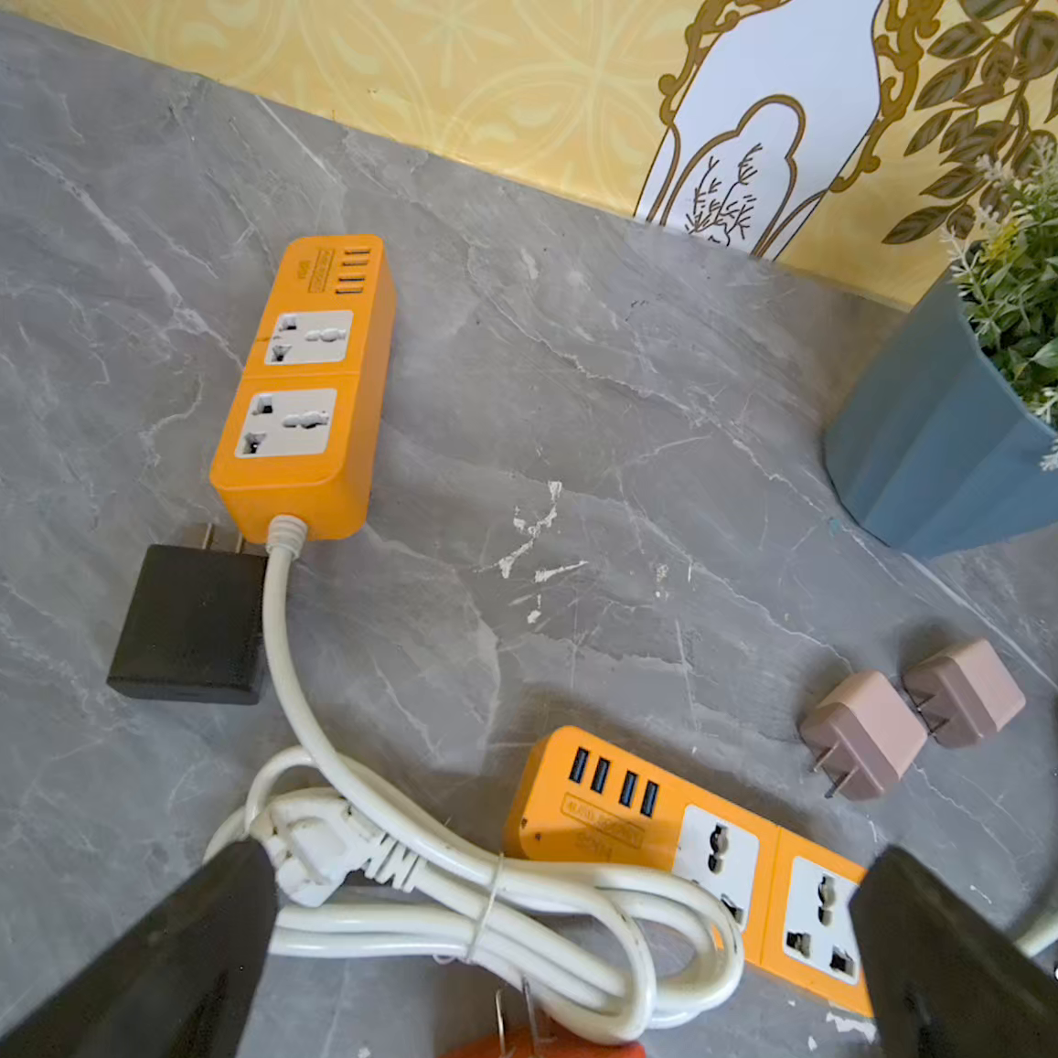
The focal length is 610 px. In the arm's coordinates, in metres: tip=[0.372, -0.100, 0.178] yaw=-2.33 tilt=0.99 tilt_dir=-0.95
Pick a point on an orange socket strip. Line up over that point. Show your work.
Orange socket strip: at (296, 447)
Spot straight below the gripper: (446, 880)
Error right in the image ≈ -0.071 m
Error up in the image ≈ 0.136 m
Image right, in the arm's axes = (cos(yaw), sin(yaw)) = (cos(-2.33), sin(-2.33)) = (-0.688, -0.725)
Image up, in the arm's axes = (-sin(yaw), cos(yaw)) = (0.725, -0.688)
Move = error right × image right + error up × image up = -0.071 × (-0.688, -0.725) + 0.136 × (0.725, -0.688) = (0.147, -0.042) m
Target = tip + move = (0.372, -0.100) + (0.147, -0.042) = (0.519, -0.142) m
Length of the move = √(0.147² + (-0.042)²) = 0.153 m
Lined up before the move (within 0.02 m)? 0.153 ≥ 0.02, so no
